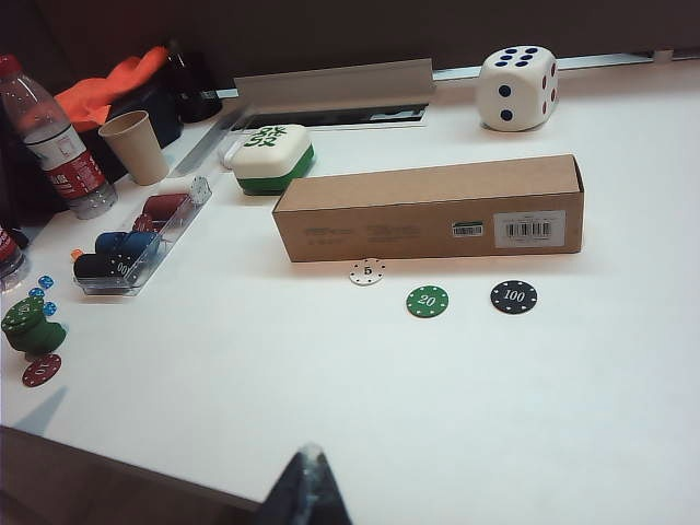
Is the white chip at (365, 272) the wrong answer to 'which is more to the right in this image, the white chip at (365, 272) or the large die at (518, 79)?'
yes
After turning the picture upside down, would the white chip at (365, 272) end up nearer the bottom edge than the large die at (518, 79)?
no
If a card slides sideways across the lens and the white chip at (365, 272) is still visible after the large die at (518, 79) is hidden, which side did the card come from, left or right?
right
